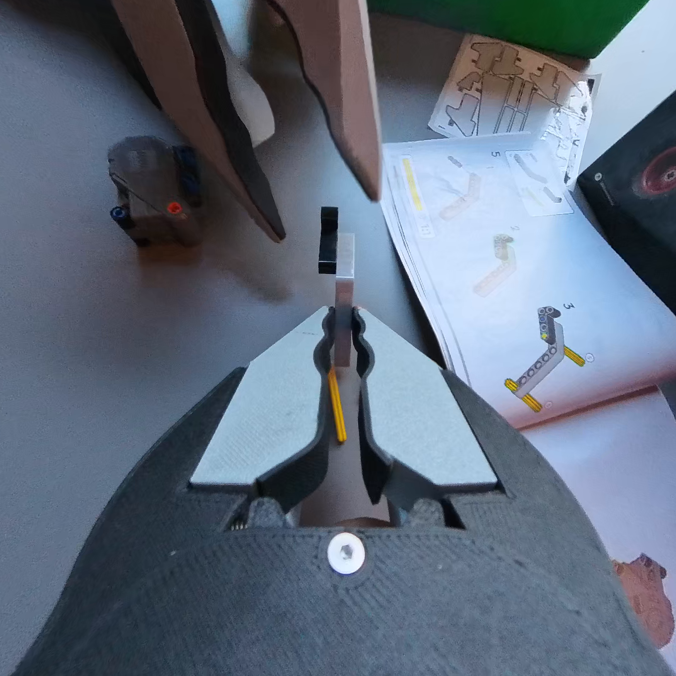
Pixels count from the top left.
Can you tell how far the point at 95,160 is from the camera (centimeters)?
17.8 centimetres
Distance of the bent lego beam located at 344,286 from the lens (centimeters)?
13.5 centimetres
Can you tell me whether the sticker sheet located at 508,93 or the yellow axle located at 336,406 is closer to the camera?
The yellow axle
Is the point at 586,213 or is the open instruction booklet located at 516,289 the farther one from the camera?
The point at 586,213
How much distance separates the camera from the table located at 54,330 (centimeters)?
15.2 centimetres
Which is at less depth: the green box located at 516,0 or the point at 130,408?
The point at 130,408
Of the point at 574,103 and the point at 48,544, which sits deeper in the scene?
The point at 574,103
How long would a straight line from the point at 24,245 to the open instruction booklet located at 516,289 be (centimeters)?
25.7 centimetres
